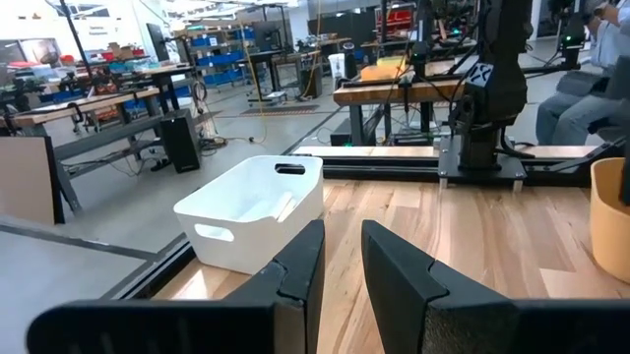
Q: If I wanted my jaws lined up with the yellow bin near column 608, row 211, how far would I slide sideways?
A: Right 10.6 in.
Q: Is the white container near column 248, row 211 at a distance of less than 7 in from the tips of the gripper fingers? Return a boolean.
A: False
Q: Advance the TCP 4 in along its approach direction: would it remain short of the yellow bin near column 608, row 211? Return a boolean.
A: True
